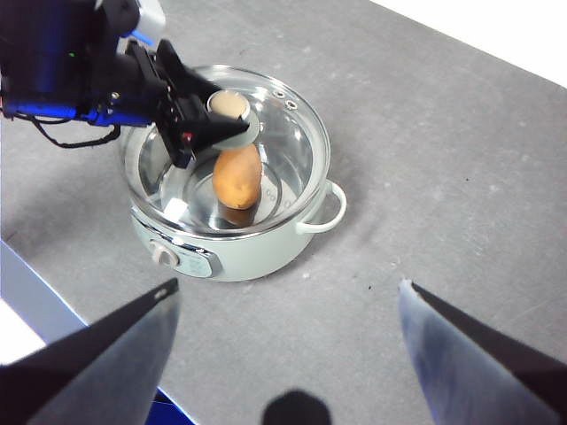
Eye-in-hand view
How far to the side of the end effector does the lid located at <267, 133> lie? It's 3.0 cm left.
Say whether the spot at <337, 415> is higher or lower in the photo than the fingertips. In the photo, the spot at <337, 415> appears lower than the fingertips.
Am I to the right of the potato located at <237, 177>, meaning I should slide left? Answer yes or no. yes
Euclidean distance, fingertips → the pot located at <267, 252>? It measures 32.5 cm.
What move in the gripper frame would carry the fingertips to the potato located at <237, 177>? It's 6.4 cm left, 6.7 cm down and 36.1 cm forward in the gripper's frame.
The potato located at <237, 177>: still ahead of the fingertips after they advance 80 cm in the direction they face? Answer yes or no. no
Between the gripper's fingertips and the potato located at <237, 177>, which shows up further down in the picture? The gripper's fingertips are further down in the picture.
